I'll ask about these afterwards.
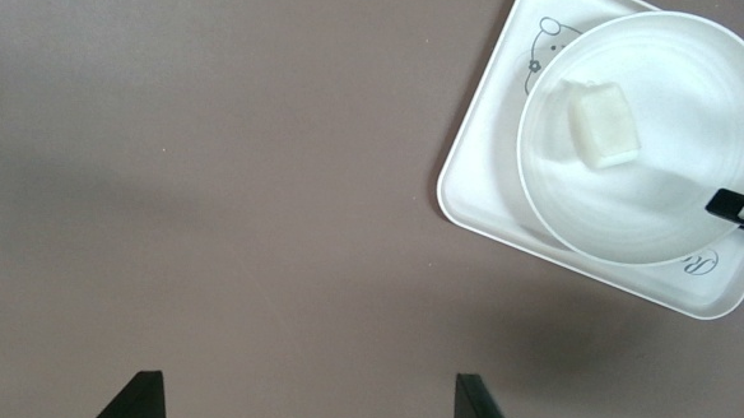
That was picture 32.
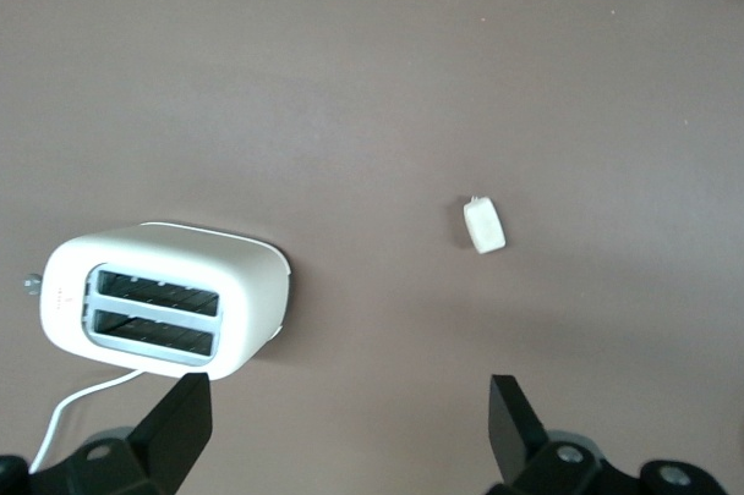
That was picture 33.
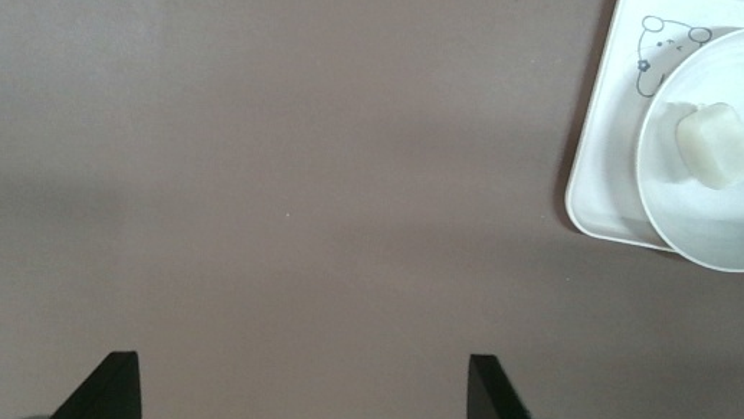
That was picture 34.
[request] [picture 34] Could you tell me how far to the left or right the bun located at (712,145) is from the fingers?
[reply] 310mm to the right
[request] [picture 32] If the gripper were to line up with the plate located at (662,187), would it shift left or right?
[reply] right
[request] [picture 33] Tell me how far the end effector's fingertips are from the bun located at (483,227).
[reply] approx. 424mm
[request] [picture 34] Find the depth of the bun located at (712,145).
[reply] approx. 443mm
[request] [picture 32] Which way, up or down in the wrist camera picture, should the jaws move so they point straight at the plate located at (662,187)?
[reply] up
